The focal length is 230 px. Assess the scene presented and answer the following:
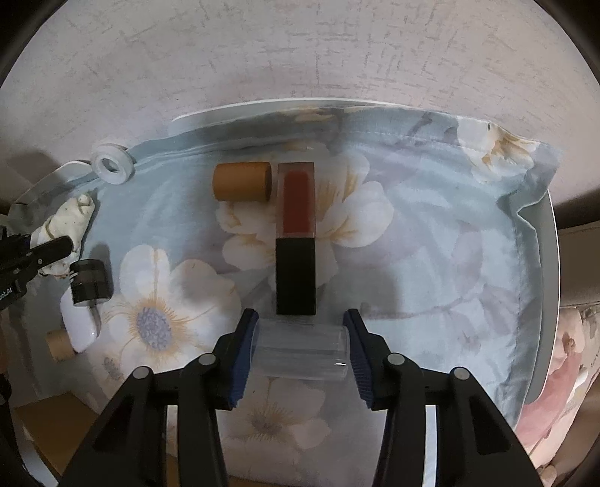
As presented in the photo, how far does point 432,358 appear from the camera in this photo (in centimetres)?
11.2

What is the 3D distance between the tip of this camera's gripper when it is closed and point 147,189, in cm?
13.8

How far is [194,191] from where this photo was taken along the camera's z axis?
132 mm

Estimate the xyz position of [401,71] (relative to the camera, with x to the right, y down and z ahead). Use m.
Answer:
(0.046, -0.083, 0.072)

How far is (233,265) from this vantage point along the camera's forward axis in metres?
0.13

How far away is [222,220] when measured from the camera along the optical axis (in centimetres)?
12.9

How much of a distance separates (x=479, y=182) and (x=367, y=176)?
87 mm

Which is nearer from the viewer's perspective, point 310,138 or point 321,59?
point 321,59

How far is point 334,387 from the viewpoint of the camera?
0.12 m

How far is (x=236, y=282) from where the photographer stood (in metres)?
0.12

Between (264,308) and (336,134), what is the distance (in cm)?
10.7

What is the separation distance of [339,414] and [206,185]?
6.42 inches

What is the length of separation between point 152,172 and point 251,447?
0.20 m

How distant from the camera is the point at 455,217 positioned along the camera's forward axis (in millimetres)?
119

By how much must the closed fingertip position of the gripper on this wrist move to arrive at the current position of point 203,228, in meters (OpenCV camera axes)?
(-0.059, -0.052, 0.000)

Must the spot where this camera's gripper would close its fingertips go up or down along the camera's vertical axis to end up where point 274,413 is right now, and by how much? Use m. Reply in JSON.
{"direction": "down", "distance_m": 0.061}

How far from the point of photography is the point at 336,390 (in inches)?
4.51

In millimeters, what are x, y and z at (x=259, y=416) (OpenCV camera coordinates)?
(-25, 101, 115)

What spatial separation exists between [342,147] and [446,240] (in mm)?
85

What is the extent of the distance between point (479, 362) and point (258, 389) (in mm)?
148

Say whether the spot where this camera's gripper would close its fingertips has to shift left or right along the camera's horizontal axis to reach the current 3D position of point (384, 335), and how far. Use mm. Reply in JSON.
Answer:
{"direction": "right", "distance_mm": 46}

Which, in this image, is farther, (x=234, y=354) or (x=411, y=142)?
(x=411, y=142)

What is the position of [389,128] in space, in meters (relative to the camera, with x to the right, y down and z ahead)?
(0.050, -0.070, 0.108)

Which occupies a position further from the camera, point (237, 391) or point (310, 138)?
point (310, 138)

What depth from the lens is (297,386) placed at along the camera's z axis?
11.6 cm
